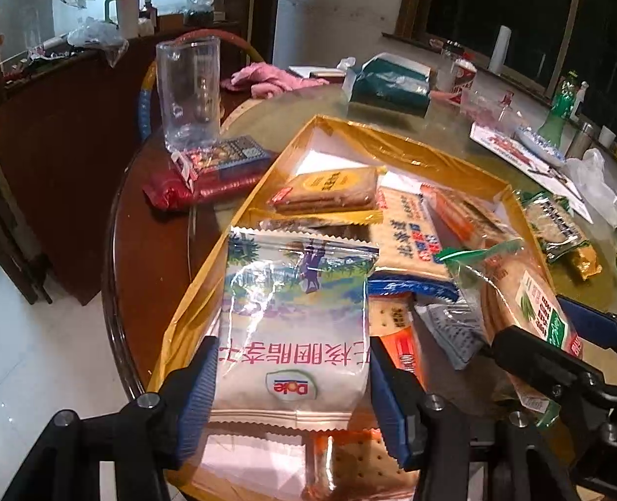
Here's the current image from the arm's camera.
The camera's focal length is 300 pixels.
1. If you measured straight from the point at (75, 84) to the point at (487, 144) with a ruler, what would you get in cm? Answer in a sentence.
I'd say 117.5 cm.
2. Need to know if the point at (75, 84) is further from the camera than the point at (271, 207). Write 1 for yes and 0 for no.
1
3. Could you estimate how far the point at (356, 44) is from the camera in cm? Tell me briefly.
Estimated at 146.0 cm.
4. the depth at the point at (213, 177) in cm? Answer in a sentence.
It's about 27.7 cm away.
